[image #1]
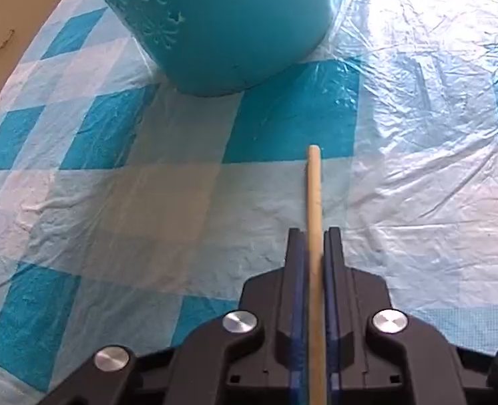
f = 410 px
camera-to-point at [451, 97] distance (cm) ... 13.9
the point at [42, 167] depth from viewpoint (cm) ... 22.6
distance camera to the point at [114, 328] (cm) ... 14.8
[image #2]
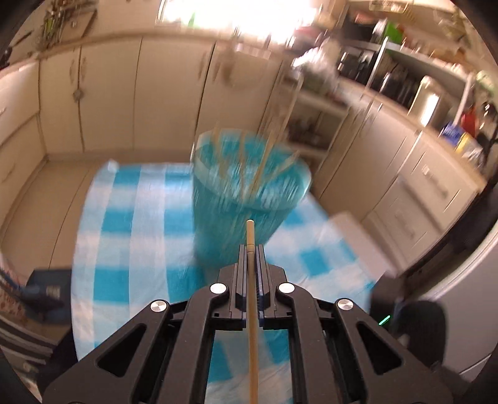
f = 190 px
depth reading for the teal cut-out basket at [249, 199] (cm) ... 17.2
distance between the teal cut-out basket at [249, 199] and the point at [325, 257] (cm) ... 24.2
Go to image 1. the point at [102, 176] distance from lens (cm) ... 19.7
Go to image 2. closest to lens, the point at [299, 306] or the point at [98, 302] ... point at [299, 306]
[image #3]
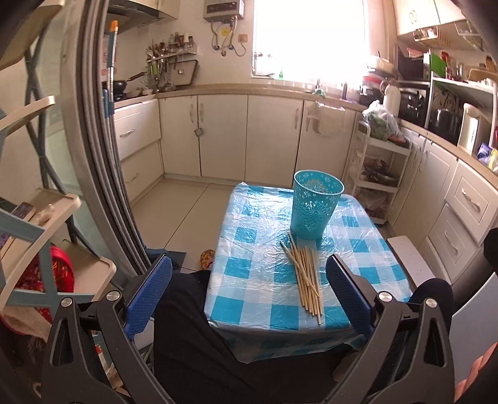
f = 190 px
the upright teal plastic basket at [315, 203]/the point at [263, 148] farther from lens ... point at [263, 148]
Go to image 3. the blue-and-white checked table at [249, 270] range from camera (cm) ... 41.3
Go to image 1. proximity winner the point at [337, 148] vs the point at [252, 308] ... point at [252, 308]
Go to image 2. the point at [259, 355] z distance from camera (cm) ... 18.3
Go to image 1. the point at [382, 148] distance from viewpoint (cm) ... 14.2
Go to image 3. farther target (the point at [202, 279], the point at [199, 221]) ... point at [199, 221]
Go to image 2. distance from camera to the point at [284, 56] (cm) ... 78.9
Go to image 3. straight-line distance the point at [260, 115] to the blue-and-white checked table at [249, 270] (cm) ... 106.7
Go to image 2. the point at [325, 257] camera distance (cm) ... 33.1
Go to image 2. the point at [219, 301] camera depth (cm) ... 7.1
